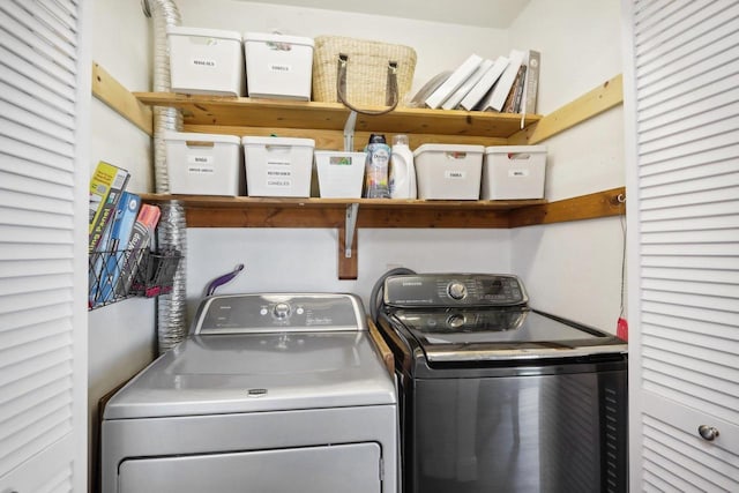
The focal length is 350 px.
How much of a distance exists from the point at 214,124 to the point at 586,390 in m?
1.81

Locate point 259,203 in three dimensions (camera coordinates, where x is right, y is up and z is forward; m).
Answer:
(-0.46, 0.18, 1.47)

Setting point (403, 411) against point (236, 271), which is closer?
point (403, 411)

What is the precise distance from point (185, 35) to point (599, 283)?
1784mm

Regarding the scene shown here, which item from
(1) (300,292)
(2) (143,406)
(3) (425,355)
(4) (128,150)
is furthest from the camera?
(1) (300,292)

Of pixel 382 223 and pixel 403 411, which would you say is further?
pixel 382 223

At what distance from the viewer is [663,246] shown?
861 millimetres

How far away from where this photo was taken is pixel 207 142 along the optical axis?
1.31m

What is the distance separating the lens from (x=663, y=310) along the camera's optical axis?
0.86m

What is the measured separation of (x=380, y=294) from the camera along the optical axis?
1791mm

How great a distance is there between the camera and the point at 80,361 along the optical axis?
28.4 inches

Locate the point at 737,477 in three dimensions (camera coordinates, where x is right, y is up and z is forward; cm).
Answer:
(75, -47, 71)

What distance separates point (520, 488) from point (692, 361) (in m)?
0.57

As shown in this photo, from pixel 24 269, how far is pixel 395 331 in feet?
3.22

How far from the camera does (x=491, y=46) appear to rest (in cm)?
196

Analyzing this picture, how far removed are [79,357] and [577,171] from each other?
1.71 meters

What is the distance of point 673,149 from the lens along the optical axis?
84cm

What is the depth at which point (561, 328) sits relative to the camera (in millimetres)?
1297

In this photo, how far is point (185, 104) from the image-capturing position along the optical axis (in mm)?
1408

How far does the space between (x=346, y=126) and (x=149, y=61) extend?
0.89 metres

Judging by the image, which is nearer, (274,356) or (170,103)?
(274,356)

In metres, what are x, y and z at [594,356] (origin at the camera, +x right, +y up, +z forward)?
(0.67, -0.33, 1.04)

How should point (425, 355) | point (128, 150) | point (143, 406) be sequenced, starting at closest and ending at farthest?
1. point (143, 406)
2. point (425, 355)
3. point (128, 150)
